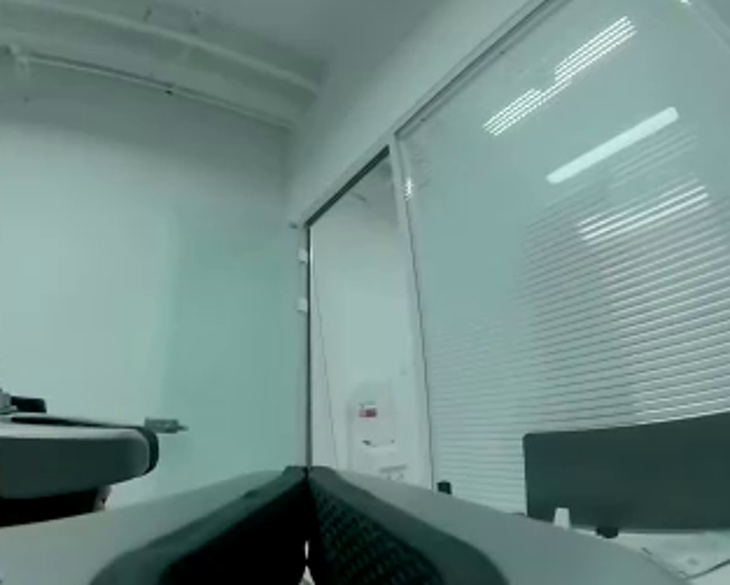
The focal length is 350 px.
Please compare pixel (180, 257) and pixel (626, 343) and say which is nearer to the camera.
pixel (626, 343)

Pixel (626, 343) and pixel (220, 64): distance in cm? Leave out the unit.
285

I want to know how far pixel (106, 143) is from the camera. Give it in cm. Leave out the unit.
181

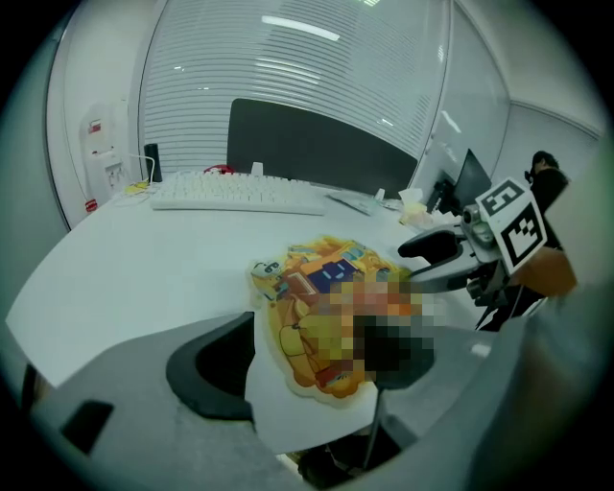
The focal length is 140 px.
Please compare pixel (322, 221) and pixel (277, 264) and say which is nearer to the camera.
pixel (277, 264)

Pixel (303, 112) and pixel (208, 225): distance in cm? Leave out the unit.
45

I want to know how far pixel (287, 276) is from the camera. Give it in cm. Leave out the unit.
17

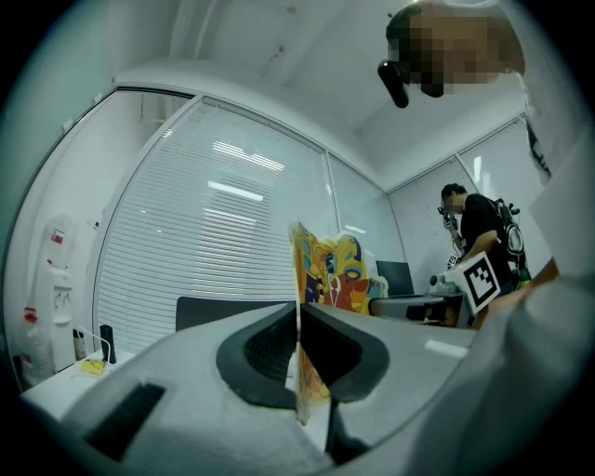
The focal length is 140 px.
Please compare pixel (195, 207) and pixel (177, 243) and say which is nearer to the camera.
pixel (177, 243)

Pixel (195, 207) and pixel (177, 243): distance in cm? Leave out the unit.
18

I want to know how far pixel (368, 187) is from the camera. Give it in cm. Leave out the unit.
161

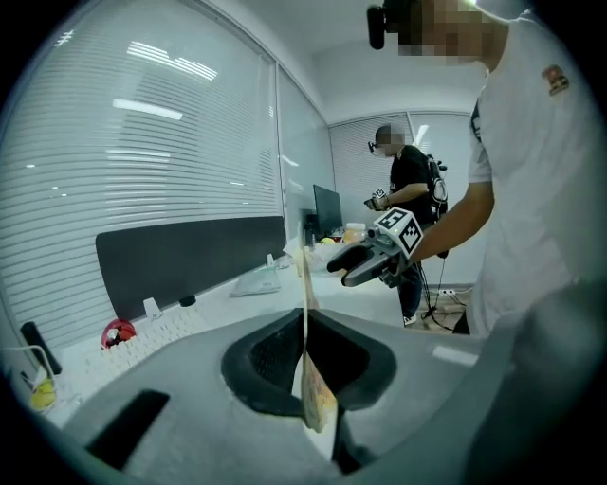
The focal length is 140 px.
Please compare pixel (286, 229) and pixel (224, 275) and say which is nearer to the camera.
pixel (224, 275)

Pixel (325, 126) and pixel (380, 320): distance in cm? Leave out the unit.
232

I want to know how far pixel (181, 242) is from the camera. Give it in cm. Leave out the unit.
37

